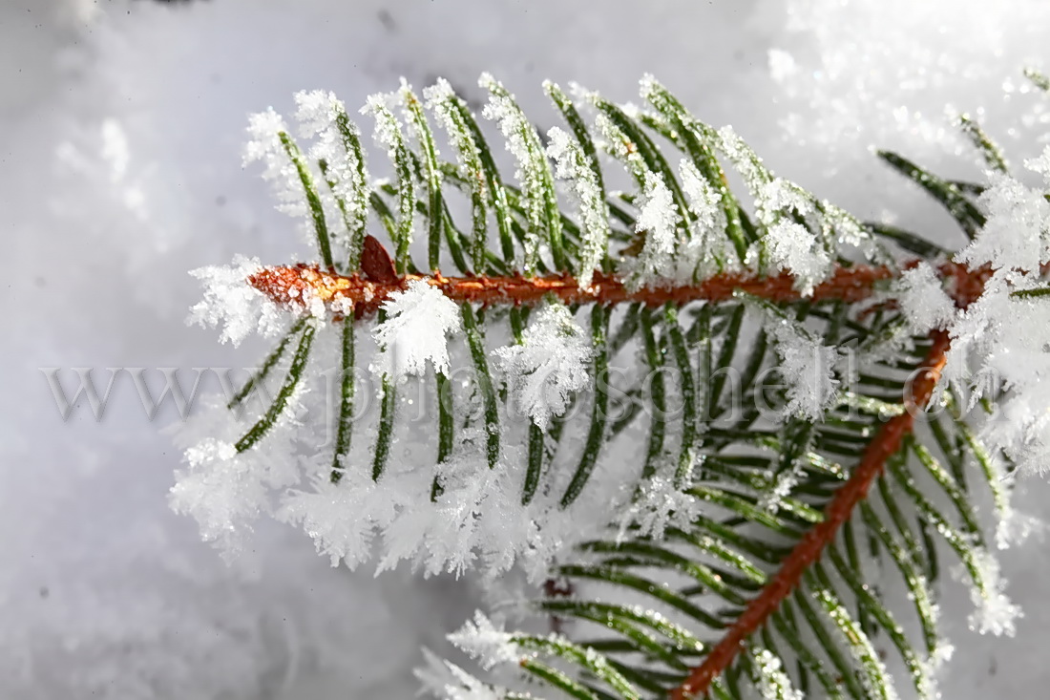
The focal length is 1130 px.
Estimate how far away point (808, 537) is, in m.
0.115
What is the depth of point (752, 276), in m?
0.107
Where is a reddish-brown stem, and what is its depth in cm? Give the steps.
Location: (557, 285)
Endpoints: (253, 285), (889, 274)
Span in the image = √((889 - 253)² + (285 - 274)²) = 636 px
True span ≈ 5.6 cm
Depth = focal length · true span / span in the image = 1130 · 5.6 / 636 = 9.9 cm
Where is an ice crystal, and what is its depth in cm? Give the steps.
Location: (546, 364)
Endpoints: (533, 421), (563, 305)
Span in the image = √((563 - 533)² + (421 - 305)²) = 120 px
True span ≈ 1.0 cm
Depth = focal length · true span / span in the image = 1130 · 1.0 / 120 = 9.4 cm
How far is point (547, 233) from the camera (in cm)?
9.8
